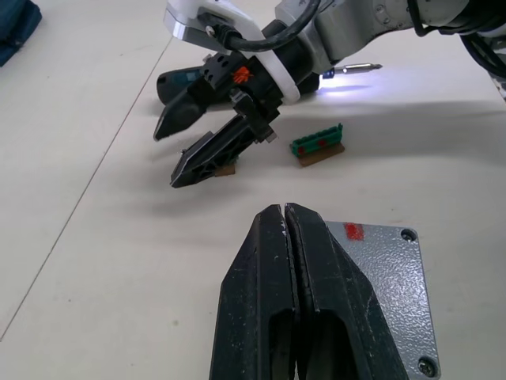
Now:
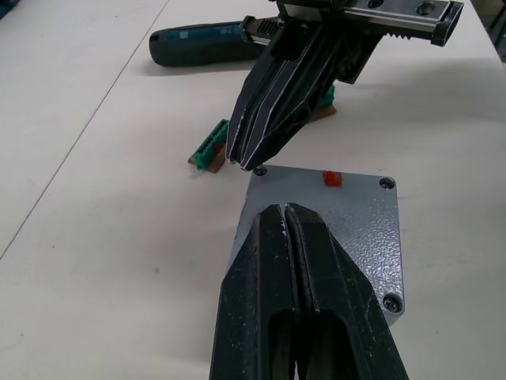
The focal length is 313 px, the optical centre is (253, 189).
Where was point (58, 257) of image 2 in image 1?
[74, 310]
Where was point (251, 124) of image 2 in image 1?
moved
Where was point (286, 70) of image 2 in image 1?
moved
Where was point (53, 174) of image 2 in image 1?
[65, 221]
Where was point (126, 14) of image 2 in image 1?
[130, 54]
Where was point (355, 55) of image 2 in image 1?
moved
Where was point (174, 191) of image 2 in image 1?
[189, 236]
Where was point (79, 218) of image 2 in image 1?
[94, 268]
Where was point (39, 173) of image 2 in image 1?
[51, 220]
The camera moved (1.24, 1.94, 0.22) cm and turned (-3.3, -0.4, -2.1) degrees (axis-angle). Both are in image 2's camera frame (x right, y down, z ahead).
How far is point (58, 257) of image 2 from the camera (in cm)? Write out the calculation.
Match in image 1: (74, 310)
Lens distortion: small
Without the rotation = (74, 310) rotated by (3.3, 0.4, 2.1) degrees = (76, 283)
Disparity in y = 283 - 257 = 26 px
Pixels from centre = 283 - 189 = 94 px
Depth = (focal length * move down - pixels from centre * move ahead) / disparity = (313 * 1.94 - 94 * 0.22) / 26 = (607.22 - 20.68) / 26 = 586.54 / 26 = 22.6 cm
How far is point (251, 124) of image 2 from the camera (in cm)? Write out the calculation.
Match in image 1: it moved, so can't triangulate
Estimated depth ~ 13.9 cm
